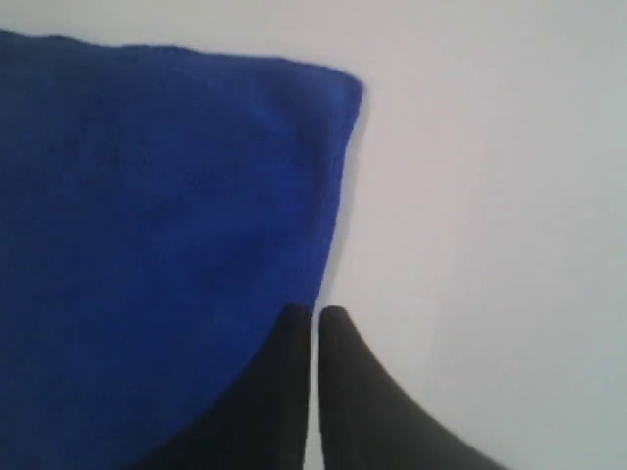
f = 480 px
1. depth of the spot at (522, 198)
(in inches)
7.1
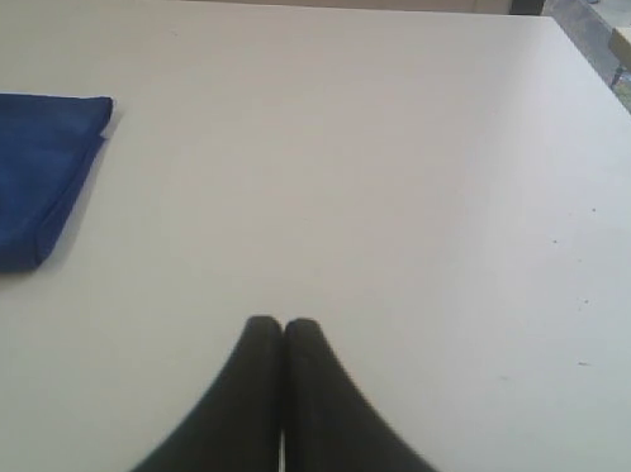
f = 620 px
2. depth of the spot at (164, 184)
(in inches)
16.5
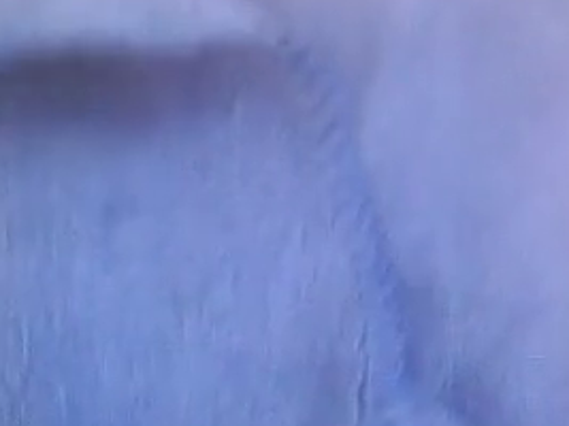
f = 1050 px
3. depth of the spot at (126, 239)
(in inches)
7.4
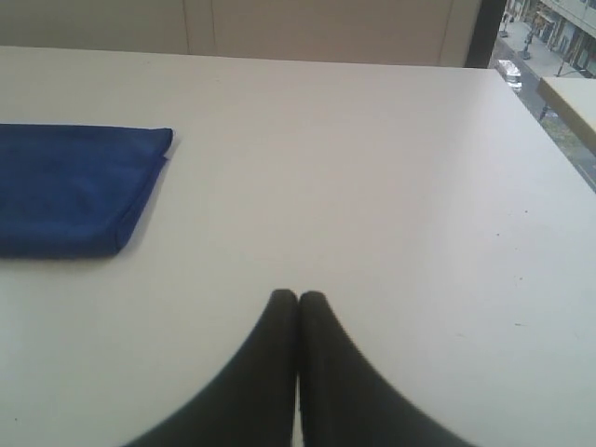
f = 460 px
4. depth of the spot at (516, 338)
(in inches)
12.0
